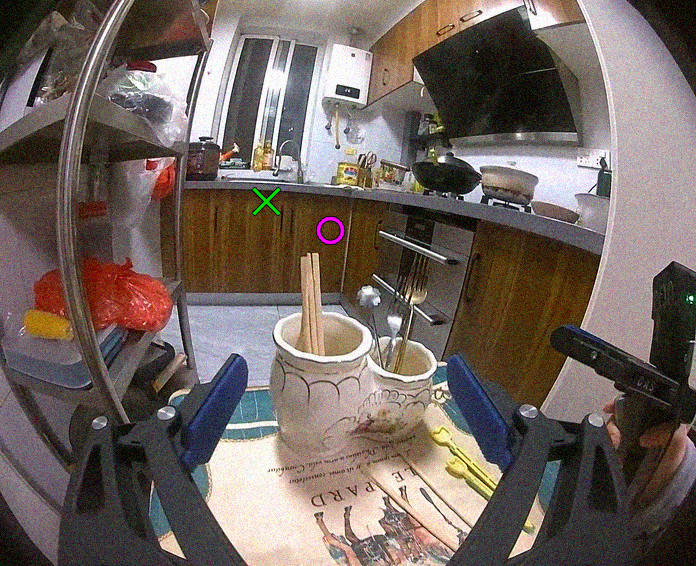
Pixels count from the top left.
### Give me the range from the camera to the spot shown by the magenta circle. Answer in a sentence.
The range from the camera to the spot shown by the magenta circle is 1.64 meters.

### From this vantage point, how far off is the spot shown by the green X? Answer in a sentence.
The distance between the lens and the spot shown by the green X is 1.46 meters.

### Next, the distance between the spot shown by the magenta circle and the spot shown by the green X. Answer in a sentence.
The distance from the spot shown by the magenta circle to the spot shown by the green X is 0.43 meters.

